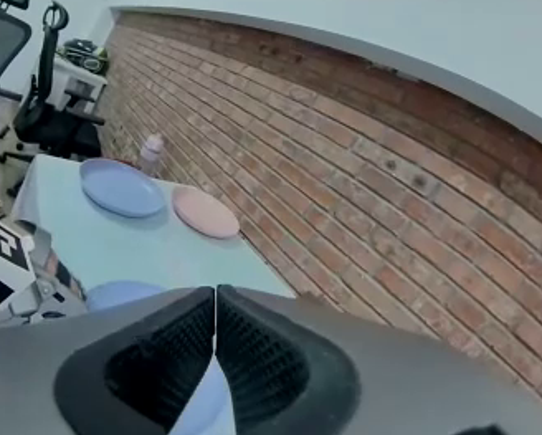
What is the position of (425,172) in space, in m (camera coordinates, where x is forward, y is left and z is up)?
(0.639, -0.415, 0.101)

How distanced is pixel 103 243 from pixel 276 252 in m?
0.533

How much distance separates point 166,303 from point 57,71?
250.5 cm

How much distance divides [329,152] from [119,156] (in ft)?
4.482

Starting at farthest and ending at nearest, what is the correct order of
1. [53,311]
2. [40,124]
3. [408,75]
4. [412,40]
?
1. [40,124]
2. [408,75]
3. [412,40]
4. [53,311]

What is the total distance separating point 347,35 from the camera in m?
0.583

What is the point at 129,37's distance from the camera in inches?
63.12

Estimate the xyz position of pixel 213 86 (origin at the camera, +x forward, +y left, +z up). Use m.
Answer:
(1.026, 0.248, 0.598)

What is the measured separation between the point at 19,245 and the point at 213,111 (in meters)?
0.998

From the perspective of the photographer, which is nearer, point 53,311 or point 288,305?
point 288,305

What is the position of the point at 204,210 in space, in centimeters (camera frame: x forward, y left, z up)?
(87.7, 23.6, 1.9)

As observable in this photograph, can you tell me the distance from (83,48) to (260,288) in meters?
2.482

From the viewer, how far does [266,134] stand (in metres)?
0.878

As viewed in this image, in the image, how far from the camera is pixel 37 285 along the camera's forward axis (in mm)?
158

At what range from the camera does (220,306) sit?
0.359 feet

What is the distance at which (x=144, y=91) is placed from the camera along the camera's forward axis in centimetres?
134.4

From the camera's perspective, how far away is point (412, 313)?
0.649 m

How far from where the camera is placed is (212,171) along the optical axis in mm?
996

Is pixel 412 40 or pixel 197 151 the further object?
pixel 197 151

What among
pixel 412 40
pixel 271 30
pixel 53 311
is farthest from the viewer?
pixel 271 30

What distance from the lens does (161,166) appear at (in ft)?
3.857

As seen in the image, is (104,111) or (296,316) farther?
(104,111)

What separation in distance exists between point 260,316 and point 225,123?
0.997 m
